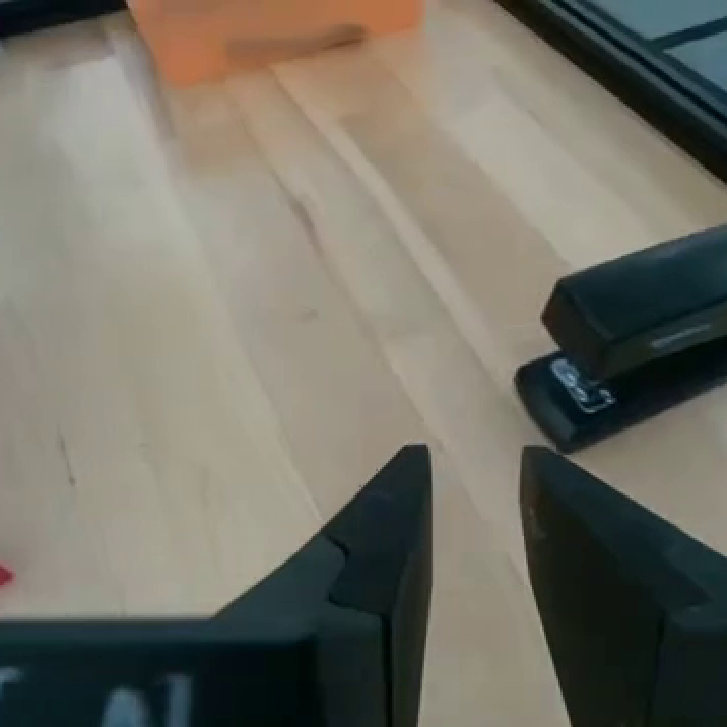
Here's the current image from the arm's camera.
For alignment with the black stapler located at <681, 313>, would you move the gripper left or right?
right
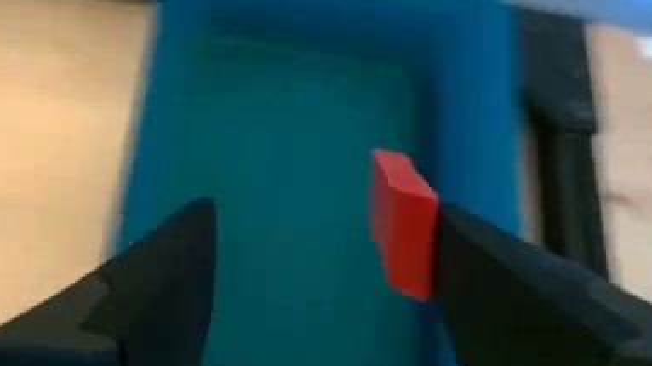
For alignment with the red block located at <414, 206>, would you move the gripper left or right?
right
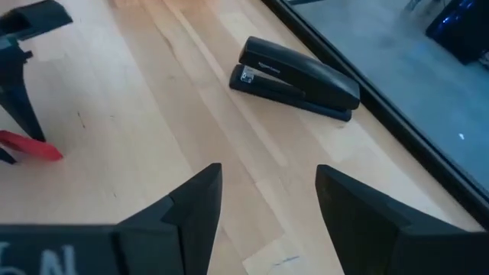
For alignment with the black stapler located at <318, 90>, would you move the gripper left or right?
right
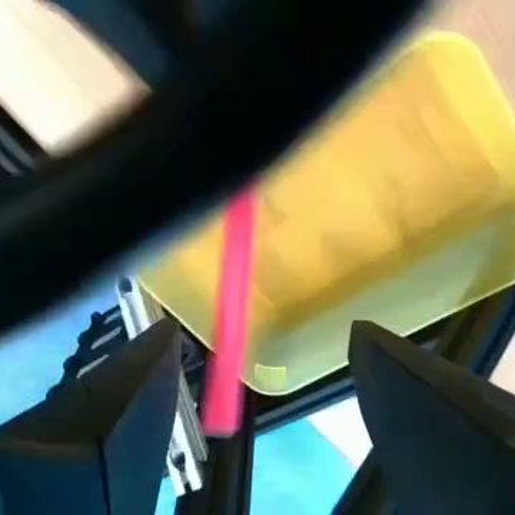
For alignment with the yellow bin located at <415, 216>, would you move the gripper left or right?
right
